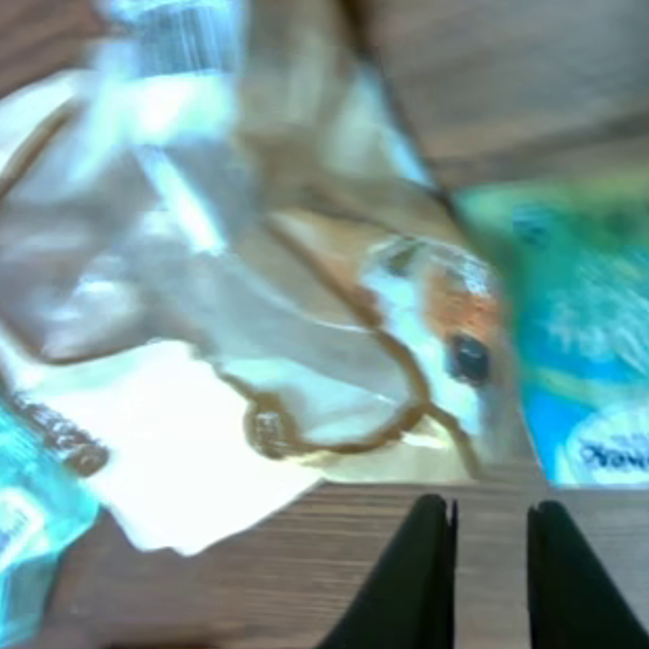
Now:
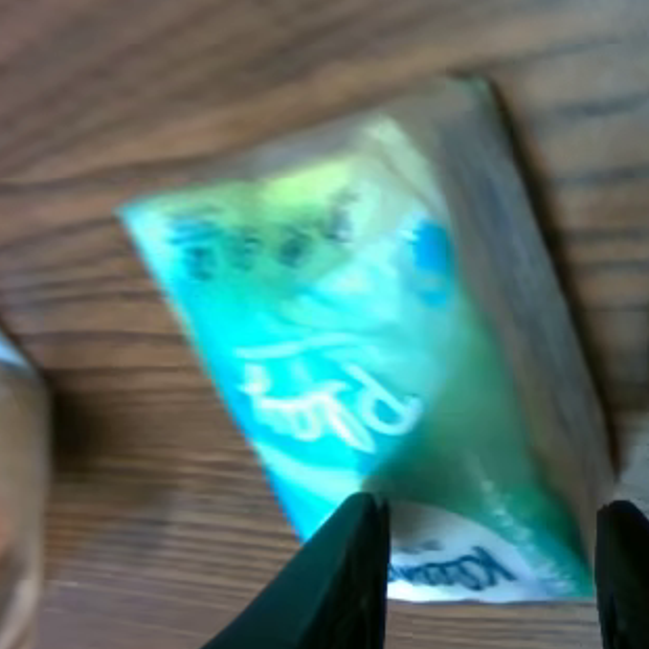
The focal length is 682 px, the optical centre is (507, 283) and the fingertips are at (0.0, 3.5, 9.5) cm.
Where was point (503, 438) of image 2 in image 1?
out of view
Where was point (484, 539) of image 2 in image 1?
out of view
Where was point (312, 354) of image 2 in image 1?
[619, 296]
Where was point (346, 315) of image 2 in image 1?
out of view
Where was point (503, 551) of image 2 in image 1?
out of view
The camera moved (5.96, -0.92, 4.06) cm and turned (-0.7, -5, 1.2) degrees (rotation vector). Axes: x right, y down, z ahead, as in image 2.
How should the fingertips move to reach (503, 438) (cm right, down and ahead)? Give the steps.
Same point in image 1: out of view, so can't triangulate
Estimated depth ≈ 9.0 cm
Right of the camera = (x - centre x) × depth / focal length = (503 - 507) × 9.0 / 682 = -0.1 cm
Down from the camera = (y - centre y) × depth / focal length = (438 - 283) × 9.0 / 682 = 2.0 cm
Offset = (right, down, depth) - fingertips = (-0.1, 2.0, 9.0) - (0.0, 3.5, 9.5) = (-0.1, -1.5, -0.5) cm
If I closed now, would that point be between the fingertips? maybe
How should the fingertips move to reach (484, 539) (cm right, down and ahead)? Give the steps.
Same point in image 1: out of view, so can't triangulate
Estimated depth ≈ 9.5 cm
Right of the camera = (x - centre x) × depth / focal length = (484 - 507) × 9.5 / 682 = -0.3 cm
Down from the camera = (y - centre y) × depth / focal length = (539 - 283) × 9.5 / 682 = 3.6 cm
Offset = (right, down, depth) - fingertips = (-0.3, 3.6, 9.5) - (0.0, 3.5, 9.5) = (-0.3, 0.1, 0.0) cm
If I closed now, would that point be between the fingertips? yes
